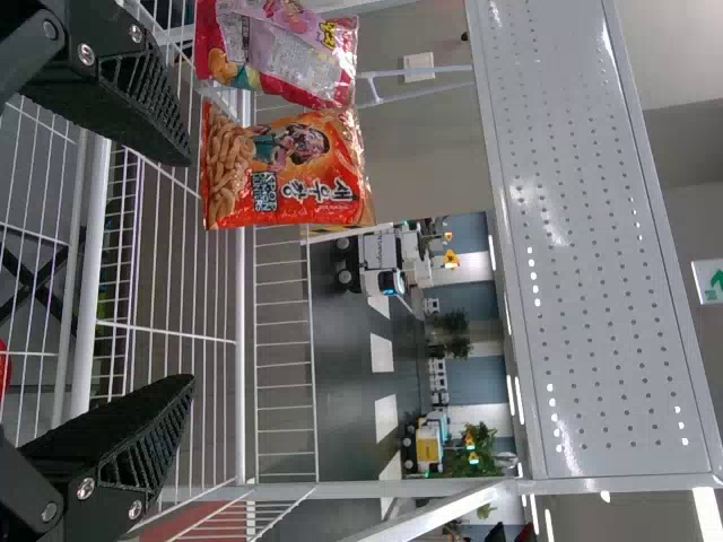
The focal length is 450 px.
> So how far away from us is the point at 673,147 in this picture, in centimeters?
178.3 cm
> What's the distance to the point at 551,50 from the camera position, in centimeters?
58.9 cm
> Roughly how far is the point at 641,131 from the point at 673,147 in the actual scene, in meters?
1.564 m
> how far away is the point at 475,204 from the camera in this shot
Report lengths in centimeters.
220.5 cm
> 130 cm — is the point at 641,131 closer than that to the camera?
Yes
